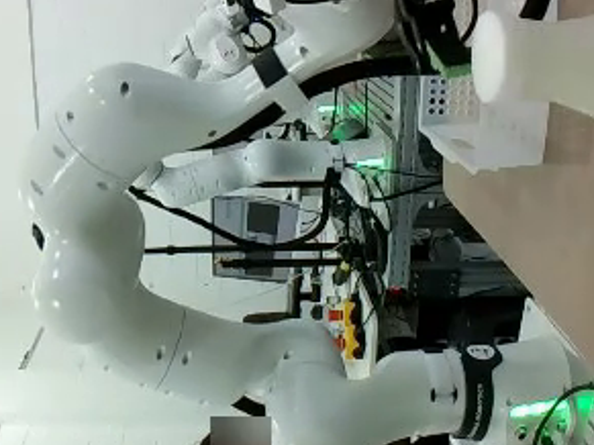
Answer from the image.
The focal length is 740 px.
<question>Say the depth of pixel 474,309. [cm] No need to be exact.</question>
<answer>I'd say 239 cm.</answer>
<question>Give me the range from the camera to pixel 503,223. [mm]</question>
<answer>Approximately 819 mm.</answer>
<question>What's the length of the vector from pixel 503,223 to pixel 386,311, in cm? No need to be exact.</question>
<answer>I get 138 cm.</answer>
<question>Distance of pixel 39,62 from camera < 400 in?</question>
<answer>Yes</answer>
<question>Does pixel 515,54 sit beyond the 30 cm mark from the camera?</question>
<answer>Yes</answer>
